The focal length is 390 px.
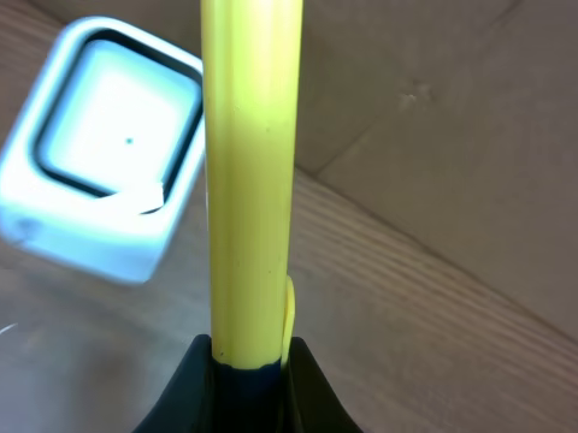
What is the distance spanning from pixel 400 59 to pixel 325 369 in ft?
0.681

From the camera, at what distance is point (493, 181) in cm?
26.0

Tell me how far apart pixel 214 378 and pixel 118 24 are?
20.0 centimetres

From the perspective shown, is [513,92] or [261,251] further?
[513,92]

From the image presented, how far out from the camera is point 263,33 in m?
0.053

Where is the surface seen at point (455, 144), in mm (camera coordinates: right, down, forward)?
(102, -44, 248)

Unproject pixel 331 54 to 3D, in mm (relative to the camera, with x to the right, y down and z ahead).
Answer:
(25, -94, 230)

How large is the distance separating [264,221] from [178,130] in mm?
162

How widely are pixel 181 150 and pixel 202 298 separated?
0.106 meters

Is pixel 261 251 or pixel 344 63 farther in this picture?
pixel 344 63

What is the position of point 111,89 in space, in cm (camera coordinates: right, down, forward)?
(-9.3, -6.7, 19.6)

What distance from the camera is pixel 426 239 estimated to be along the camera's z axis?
338mm

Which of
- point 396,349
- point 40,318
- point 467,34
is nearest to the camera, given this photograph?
point 467,34

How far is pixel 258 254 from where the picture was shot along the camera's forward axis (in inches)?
2.51

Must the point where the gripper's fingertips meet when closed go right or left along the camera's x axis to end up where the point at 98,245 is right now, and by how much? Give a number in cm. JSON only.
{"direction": "left", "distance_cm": 9.4}

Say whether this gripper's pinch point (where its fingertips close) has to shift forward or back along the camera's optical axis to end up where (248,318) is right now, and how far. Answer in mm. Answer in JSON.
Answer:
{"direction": "back", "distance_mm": 27}

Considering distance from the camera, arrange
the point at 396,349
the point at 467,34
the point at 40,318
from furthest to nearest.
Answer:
1. the point at 396,349
2. the point at 40,318
3. the point at 467,34

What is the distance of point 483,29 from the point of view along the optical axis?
188 millimetres

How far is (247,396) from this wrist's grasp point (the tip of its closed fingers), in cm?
3.0

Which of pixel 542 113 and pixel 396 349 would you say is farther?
pixel 396 349

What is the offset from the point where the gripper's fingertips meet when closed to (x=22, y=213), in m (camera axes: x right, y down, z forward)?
(-0.127, -0.036, 0.091)

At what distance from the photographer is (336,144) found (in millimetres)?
288

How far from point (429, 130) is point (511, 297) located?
0.203 m

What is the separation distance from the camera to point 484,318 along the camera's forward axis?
1.164 ft

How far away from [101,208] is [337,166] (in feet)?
0.588

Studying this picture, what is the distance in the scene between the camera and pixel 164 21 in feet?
0.839

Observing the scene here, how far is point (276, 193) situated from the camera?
6.1 centimetres
